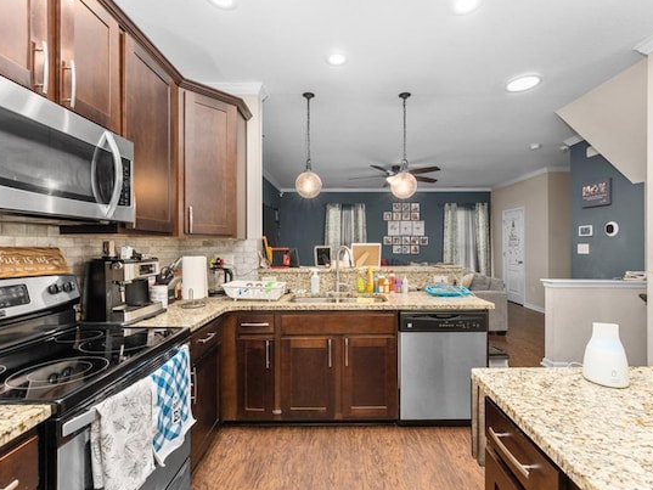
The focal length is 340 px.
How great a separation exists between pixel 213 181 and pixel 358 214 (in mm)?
6054

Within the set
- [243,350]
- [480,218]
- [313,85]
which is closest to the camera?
[243,350]

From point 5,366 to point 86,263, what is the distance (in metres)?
0.72

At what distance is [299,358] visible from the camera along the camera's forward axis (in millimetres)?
2381

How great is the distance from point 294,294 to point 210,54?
194 cm

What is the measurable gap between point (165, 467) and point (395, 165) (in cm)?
512

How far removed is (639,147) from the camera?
3090mm

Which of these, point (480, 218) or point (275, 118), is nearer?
point (275, 118)

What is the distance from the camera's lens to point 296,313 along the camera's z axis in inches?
94.2

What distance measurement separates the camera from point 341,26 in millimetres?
2127

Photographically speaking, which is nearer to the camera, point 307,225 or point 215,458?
point 215,458

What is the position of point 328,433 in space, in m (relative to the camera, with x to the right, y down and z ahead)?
(0.02, 1.28, 2.32)

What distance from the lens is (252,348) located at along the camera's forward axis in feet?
7.84

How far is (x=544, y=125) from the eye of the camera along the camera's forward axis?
3947 millimetres

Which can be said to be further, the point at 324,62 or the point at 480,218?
the point at 480,218

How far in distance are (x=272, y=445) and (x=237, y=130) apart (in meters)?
2.27

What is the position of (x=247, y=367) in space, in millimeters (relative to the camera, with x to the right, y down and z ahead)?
(-544, 854, 2391)

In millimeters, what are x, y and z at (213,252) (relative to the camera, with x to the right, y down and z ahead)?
(-987, 64, 3037)

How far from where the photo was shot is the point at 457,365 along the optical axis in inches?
91.2

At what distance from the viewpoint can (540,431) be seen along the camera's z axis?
0.72 m

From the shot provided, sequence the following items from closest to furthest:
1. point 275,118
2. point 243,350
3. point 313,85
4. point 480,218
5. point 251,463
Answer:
point 251,463 < point 243,350 < point 313,85 < point 275,118 < point 480,218

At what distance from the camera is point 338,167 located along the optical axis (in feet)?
20.4

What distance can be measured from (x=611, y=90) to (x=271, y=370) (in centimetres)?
359
